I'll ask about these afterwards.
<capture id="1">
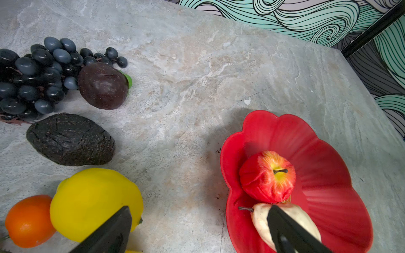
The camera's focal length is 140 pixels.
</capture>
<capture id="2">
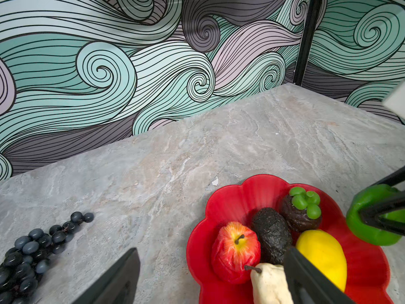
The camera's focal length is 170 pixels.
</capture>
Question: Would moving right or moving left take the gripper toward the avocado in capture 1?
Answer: left

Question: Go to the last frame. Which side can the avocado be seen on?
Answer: right

